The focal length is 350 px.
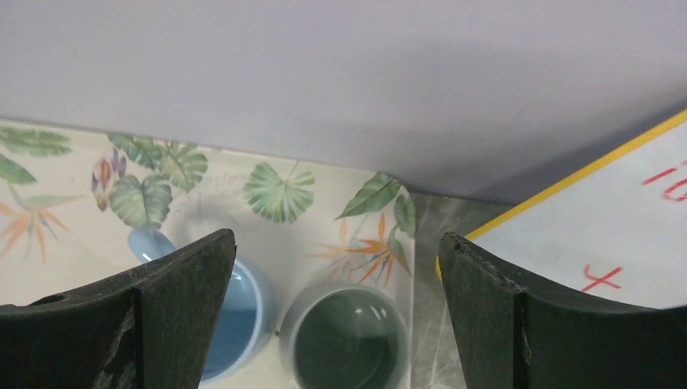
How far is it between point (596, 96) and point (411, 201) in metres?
0.198

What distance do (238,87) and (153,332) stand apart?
20.8 centimetres

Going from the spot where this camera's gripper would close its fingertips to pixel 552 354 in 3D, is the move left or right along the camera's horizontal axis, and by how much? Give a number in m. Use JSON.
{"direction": "right", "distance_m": 0.044}

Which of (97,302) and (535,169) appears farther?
(535,169)

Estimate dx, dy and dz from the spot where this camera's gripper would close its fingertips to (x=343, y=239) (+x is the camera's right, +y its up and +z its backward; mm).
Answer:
(-1, -29, -212)

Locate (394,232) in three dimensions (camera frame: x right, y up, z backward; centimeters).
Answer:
(4.8, -4.2, -37.2)

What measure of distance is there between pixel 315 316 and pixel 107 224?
214 mm

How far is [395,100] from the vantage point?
260 mm

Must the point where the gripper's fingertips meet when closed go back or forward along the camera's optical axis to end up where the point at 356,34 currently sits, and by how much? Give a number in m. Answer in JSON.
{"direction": "forward", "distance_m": 0.051}

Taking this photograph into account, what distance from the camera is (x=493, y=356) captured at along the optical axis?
0.093 m

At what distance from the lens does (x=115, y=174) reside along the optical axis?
0.343 meters

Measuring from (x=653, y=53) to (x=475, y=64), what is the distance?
0.094 meters

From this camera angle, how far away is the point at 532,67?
0.212 m

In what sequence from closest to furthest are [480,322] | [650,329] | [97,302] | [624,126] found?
[650,329]
[97,302]
[480,322]
[624,126]

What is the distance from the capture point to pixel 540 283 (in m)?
0.087

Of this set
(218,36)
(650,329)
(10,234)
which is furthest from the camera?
(10,234)

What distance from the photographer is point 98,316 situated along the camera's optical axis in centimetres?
6.9

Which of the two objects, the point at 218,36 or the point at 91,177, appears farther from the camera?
the point at 91,177

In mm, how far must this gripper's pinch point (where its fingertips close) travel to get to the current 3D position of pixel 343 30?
121

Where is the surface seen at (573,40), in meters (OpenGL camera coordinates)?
(0.123, 0.083, -0.191)

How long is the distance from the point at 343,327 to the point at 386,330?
0.041 meters

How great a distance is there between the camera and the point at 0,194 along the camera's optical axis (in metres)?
0.323

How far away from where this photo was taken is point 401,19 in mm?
188

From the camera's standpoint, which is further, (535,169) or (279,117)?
(535,169)

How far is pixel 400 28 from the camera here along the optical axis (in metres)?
0.194

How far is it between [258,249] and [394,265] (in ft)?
0.452

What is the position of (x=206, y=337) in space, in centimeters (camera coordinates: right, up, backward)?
(-4.9, -5.0, -12.0)
